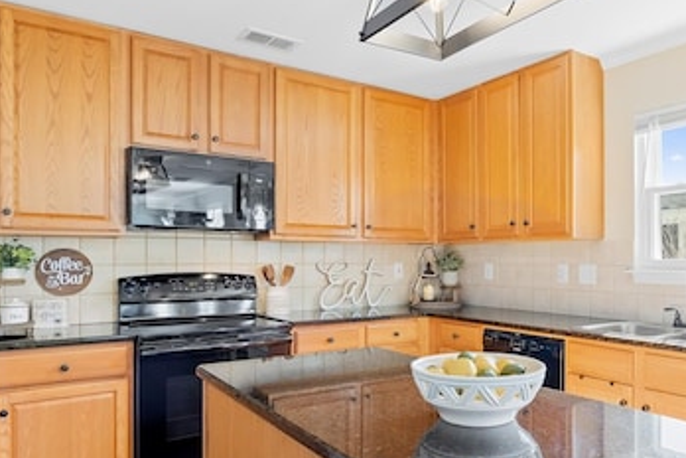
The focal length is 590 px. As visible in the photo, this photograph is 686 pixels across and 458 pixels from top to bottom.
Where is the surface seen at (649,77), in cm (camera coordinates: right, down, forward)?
(162, -80, 290)

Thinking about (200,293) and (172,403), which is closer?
(172,403)

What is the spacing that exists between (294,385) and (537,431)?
0.65 m

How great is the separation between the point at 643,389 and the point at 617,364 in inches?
6.4

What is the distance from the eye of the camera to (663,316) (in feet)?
8.92

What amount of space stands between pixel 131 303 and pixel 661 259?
2.79m

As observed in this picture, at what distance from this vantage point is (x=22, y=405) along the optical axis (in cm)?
265

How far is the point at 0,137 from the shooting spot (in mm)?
2918

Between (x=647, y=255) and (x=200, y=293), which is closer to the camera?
(x=647, y=255)

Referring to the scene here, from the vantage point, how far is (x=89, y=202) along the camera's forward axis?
10.1 feet

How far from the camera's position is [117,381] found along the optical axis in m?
2.81

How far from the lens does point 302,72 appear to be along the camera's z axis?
11.8ft

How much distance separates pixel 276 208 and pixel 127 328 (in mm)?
994

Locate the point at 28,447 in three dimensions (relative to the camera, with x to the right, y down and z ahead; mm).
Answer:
(-1263, 909, 2659)

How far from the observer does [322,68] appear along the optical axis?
356cm

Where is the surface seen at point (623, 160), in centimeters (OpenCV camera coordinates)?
(155, -38, 302)

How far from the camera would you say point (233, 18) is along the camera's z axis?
2933 millimetres

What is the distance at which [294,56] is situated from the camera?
3.38m

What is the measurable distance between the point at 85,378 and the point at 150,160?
1.07 m

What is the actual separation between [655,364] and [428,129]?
233 cm

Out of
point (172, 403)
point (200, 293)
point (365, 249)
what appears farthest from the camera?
point (365, 249)

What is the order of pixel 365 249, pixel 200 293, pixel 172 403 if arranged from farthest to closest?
pixel 365 249 > pixel 200 293 > pixel 172 403
